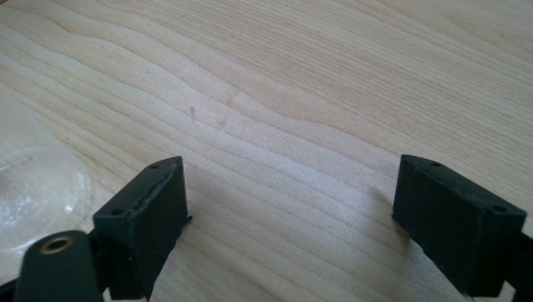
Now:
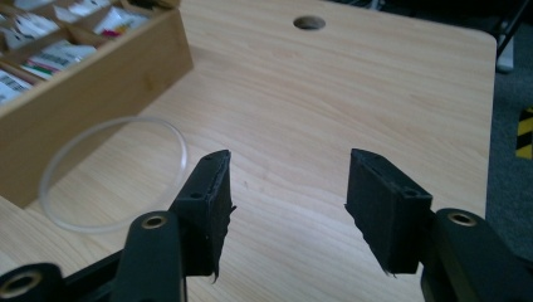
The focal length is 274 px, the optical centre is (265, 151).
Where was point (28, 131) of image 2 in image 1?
out of view
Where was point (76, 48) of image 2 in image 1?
out of view
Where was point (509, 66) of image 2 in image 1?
out of view
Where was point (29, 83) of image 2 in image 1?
out of view
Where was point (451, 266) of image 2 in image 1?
on the gripper
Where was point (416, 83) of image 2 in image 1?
out of view
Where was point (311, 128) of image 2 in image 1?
[324, 25]
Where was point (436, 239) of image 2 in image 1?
on the gripper
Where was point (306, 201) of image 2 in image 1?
[304, 151]
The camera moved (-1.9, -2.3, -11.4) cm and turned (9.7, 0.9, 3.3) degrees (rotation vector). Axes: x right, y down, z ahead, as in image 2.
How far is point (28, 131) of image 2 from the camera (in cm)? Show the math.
In image 1: out of view, so can't triangulate
Depth: about 20.7 cm
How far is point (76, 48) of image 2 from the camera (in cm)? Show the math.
In image 1: out of view, so can't triangulate
Depth: about 25.6 cm
